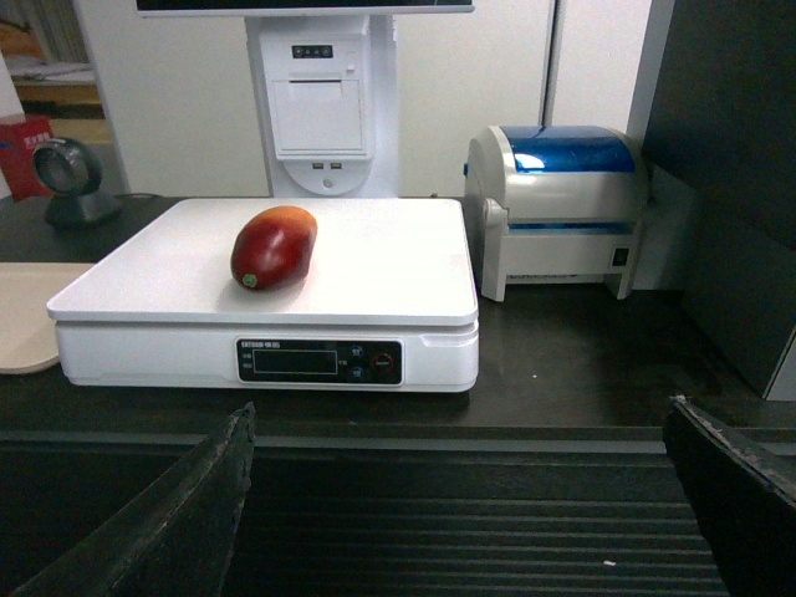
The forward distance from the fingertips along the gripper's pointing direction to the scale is 25 centimetres.
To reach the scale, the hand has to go left.
